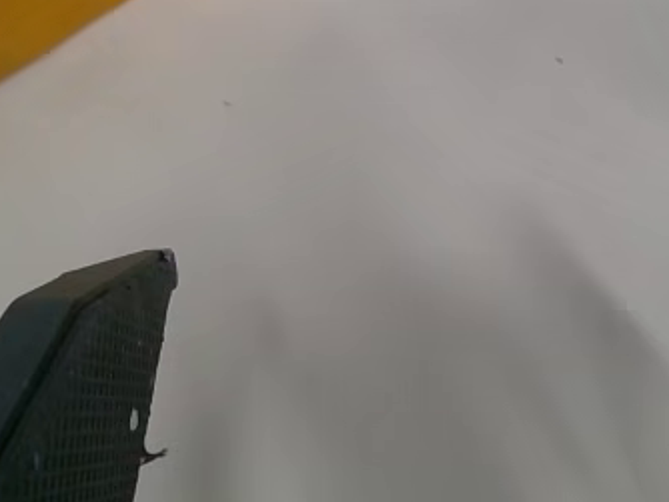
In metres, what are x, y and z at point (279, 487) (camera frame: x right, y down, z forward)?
(-0.011, 0.045, 0.154)

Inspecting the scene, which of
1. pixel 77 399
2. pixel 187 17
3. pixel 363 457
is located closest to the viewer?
pixel 77 399

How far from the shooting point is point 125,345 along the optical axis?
0.086 m

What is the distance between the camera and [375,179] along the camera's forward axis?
0.186 meters

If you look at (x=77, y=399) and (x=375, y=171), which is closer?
(x=77, y=399)

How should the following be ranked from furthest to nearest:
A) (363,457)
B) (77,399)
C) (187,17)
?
1. (187,17)
2. (363,457)
3. (77,399)

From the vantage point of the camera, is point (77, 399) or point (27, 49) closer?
point (77, 399)

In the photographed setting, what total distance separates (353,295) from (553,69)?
8.0cm

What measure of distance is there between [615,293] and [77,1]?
6.26 inches

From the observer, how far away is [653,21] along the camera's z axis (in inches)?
7.97

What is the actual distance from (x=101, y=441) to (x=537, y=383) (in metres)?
0.103

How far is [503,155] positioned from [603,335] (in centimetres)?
5.0

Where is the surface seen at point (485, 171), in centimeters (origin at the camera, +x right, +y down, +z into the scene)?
(3.5, -1.9, 18.4)

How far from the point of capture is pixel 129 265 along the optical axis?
92mm

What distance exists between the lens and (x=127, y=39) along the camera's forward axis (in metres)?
0.216

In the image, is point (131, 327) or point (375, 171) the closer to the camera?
point (131, 327)

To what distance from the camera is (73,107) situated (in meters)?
0.206

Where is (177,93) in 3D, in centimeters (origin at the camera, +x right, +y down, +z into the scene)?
(-4.1, -4.1, 20.6)

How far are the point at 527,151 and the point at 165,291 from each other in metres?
0.113

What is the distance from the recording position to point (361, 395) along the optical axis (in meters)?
0.162

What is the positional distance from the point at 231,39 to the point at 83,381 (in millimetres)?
154

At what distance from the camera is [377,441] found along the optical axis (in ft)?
0.516

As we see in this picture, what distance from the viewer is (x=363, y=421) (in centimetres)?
15.9
